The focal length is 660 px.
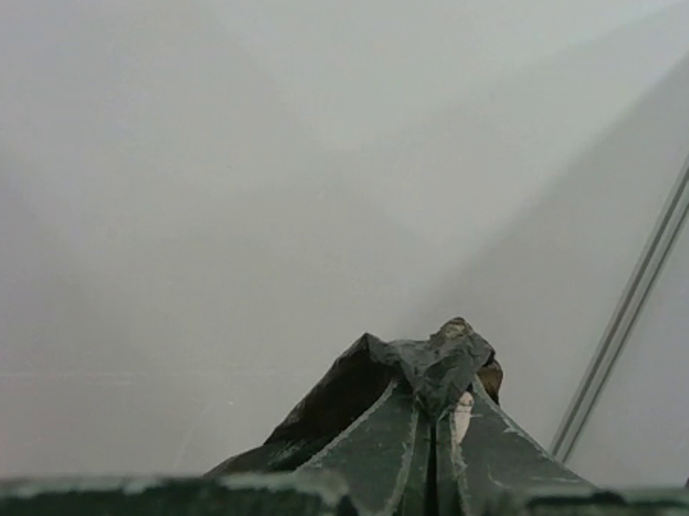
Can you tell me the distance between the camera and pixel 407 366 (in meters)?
0.125

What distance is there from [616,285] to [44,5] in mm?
805

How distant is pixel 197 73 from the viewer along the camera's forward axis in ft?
1.995

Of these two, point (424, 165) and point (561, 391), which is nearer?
point (424, 165)

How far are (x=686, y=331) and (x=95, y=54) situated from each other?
2.654ft

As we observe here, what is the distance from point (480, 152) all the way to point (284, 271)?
266 millimetres

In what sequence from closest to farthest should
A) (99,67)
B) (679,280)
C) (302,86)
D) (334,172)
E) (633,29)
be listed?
(99,67) < (302,86) < (334,172) < (633,29) < (679,280)

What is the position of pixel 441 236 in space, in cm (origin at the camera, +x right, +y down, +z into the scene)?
(11.9, -2.6, 79.3)

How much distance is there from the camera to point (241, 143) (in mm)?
650

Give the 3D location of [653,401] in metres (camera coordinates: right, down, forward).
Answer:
(0.462, 0.215, 0.924)

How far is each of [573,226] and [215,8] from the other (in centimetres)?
53.9

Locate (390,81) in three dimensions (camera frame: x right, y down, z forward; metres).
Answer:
(0.050, -0.182, 0.684)

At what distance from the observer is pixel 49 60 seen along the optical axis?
56.2 cm

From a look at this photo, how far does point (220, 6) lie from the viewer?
0.592 meters

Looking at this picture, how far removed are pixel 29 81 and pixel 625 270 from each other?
80.1 centimetres

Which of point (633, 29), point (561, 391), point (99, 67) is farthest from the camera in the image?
point (561, 391)

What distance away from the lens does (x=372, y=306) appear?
794mm

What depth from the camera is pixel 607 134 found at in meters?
0.832

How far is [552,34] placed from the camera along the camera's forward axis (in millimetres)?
736

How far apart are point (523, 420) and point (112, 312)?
2.105 feet

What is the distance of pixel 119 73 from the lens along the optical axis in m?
0.585

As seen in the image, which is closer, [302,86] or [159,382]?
[302,86]
